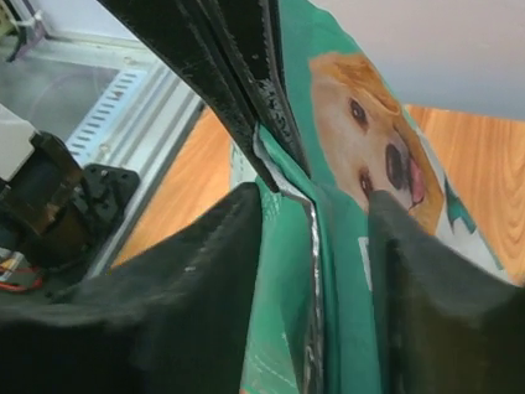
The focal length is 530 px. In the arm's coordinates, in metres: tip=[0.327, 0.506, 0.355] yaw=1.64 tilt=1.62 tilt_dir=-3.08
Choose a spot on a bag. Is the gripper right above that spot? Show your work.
Bag: pixel (311, 328)
Spot straight below the gripper: (312, 197)
Error right in the picture ≈ 0.000 m
Error up in the picture ≈ -0.030 m
Picture right, in the arm's axes = (cos(yaw), sin(yaw)) = (cos(1.64), sin(1.64)) = (-0.069, 0.998)
Picture up, in the arm's axes = (-sin(yaw), cos(yaw)) = (-0.998, -0.069)
Move = error right * picture right + error up * picture up = 0.000 * (-0.069, 0.998) + (-0.030) * (-0.998, -0.069) = (0.030, 0.002) m
Target = tip + move = (0.327, 0.506) + (0.030, 0.002) = (0.357, 0.508) m
Length of the move = sqrt(0.030^2 + 0.002^2) = 0.030 m
Lined up (within 0.02 m)? 0.030 >= 0.02, so no
